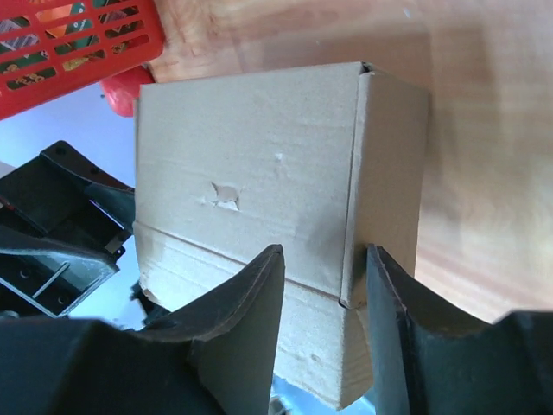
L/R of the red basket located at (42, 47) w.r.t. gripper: Left
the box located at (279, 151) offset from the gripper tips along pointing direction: 38 millimeters
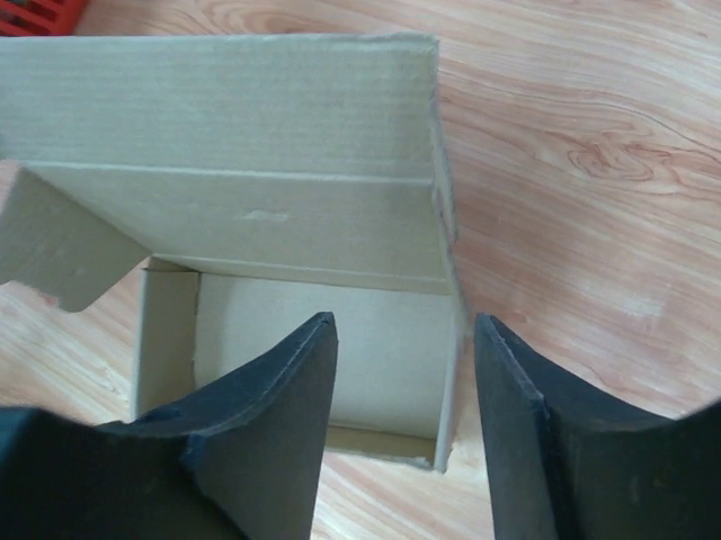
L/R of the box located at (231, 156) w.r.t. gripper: Left
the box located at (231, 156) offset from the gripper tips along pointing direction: 57 millimeters
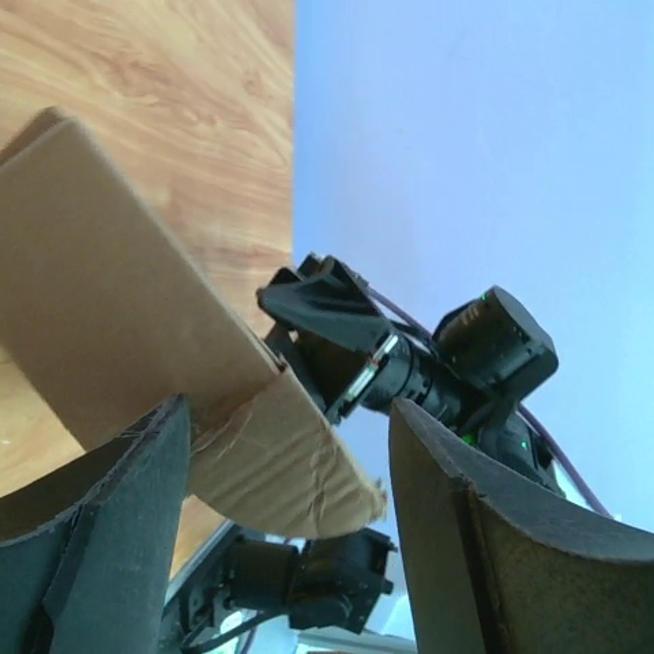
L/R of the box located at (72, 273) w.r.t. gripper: Left
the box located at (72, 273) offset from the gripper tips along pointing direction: 19 millimeters
